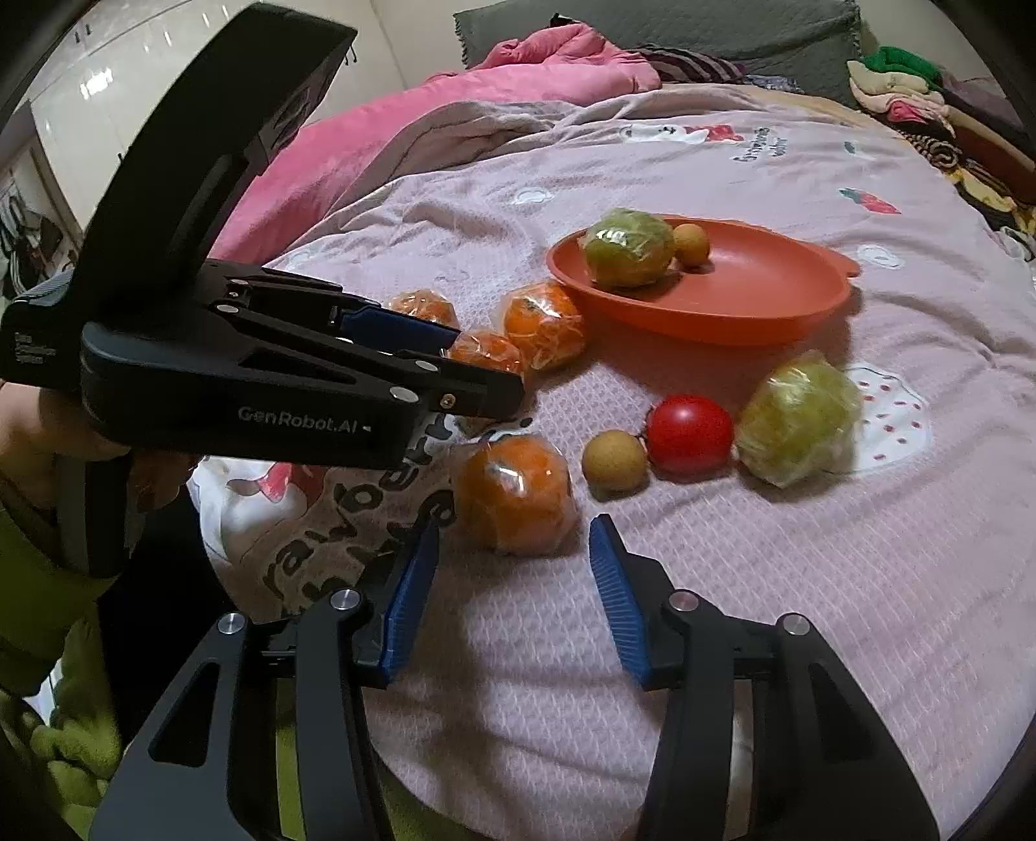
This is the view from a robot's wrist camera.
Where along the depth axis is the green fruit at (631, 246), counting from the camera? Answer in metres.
0.173
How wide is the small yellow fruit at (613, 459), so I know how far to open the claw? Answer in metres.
0.024
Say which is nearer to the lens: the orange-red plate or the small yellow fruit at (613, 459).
small yellow fruit
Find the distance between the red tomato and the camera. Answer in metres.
0.129
